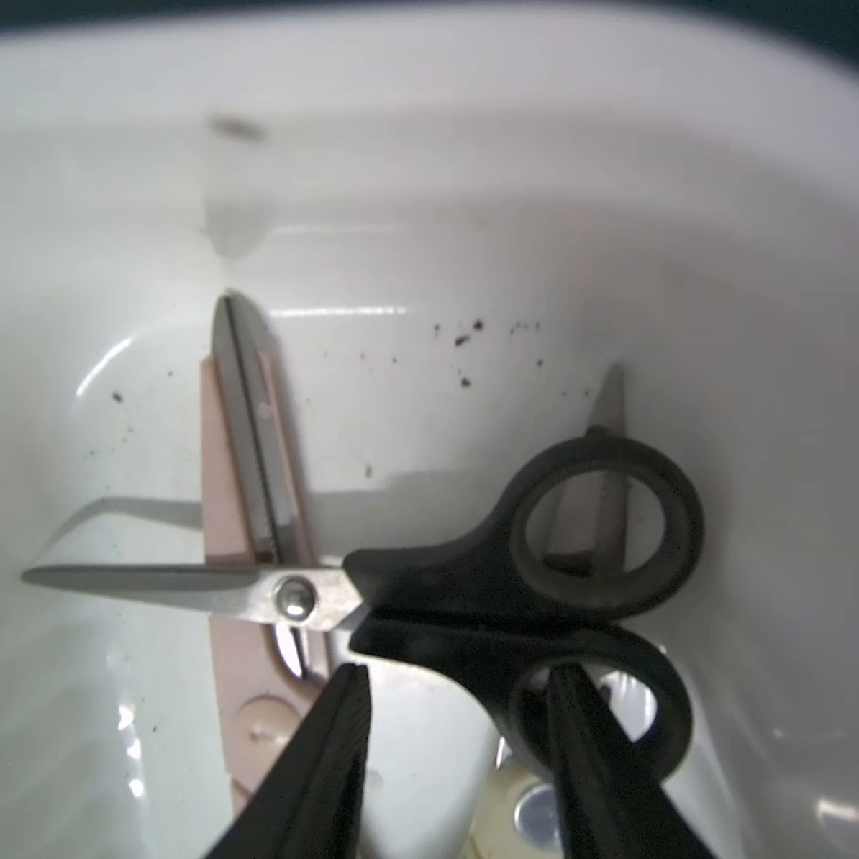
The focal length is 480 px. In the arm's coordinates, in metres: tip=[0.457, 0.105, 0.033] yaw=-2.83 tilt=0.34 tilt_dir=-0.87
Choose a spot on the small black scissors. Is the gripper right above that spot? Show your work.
Small black scissors: pixel (485, 591)
Spot straight below the gripper: (468, 656)
Offset right in the image ≈ 0.004 m
Offset up in the image ≈ 0.025 m
Image right, in the arm's axes = (cos(yaw), sin(yaw)) = (cos(-2.83), sin(-2.83)) = (-0.952, -0.307)
Image up, in the arm's axes = (-sin(yaw), cos(yaw)) = (0.307, -0.952)
Move = offset right × image right + offset up × image up = 0.004 × (-0.952, -0.307) + 0.025 × (0.307, -0.952) = (0.004, -0.025) m
New position = tip + move = (0.457, 0.105) + (0.004, -0.025) = (0.461, 0.080) m
Length of the move = √(0.004² + (-0.025)²) = 0.025 m
Lined up (within 0.02 m)? 0.025 ≥ 0.02, so no
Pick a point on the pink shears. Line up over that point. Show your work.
Pink shears: pixel (218, 478)
Spot straight below the gripper: (468, 656)
Offset right in the image ≈ -0.050 m
Offset up in the image ≈ 0.039 m
Image right, in the arm's axes = (cos(yaw), sin(yaw)) = (cos(-2.83), sin(-2.83)) = (-0.952, -0.307)
Image up, in the arm's axes = (-sin(yaw), cos(yaw)) = (0.307, -0.952)
Move = offset right × image right + offset up × image up = -0.050 × (-0.952, -0.307) + 0.039 × (0.307, -0.952) = (0.060, -0.022) m
New position = tip + move = (0.457, 0.105) + (0.060, -0.022) = (0.517, 0.083) m
Length of the move = √(0.060² + (-0.022)²) = 0.064 m
Lined up before moving (within 0.02 m)? 0.064 ≥ 0.02, so no
